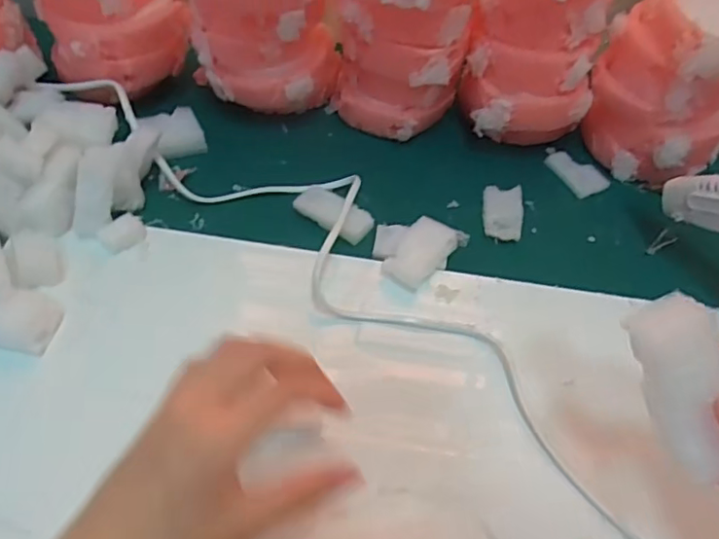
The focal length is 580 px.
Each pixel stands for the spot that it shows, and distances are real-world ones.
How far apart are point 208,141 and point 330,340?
0.21 m

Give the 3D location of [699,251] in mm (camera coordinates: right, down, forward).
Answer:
(253, -13, 442)

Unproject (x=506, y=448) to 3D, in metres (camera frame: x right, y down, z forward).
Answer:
(0.082, 0.101, 0.330)

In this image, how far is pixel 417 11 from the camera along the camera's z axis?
418mm

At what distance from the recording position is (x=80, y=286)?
373 millimetres

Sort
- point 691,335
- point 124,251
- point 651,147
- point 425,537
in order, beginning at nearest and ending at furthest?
1. point 691,335
2. point 425,537
3. point 124,251
4. point 651,147

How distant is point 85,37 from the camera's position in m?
0.43

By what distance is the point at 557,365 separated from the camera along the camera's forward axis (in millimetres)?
367

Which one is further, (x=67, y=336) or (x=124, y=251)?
(x=124, y=251)

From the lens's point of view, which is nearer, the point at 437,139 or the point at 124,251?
the point at 124,251

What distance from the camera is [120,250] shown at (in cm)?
39.0

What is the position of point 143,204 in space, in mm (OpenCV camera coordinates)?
(-160, -48, 422)

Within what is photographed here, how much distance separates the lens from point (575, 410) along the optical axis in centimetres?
34.7

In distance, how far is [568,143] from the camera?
1.672ft

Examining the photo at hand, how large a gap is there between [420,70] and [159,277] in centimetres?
24.7

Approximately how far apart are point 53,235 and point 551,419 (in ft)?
1.12

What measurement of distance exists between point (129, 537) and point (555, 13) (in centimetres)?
42.1

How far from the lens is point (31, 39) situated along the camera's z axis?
19.20 inches

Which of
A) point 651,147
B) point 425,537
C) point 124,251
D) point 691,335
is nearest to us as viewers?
point 691,335

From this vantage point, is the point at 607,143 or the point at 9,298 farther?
the point at 607,143

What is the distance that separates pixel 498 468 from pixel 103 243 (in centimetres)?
28.8

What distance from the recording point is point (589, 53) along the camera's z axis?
455 mm

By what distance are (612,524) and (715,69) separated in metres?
0.30
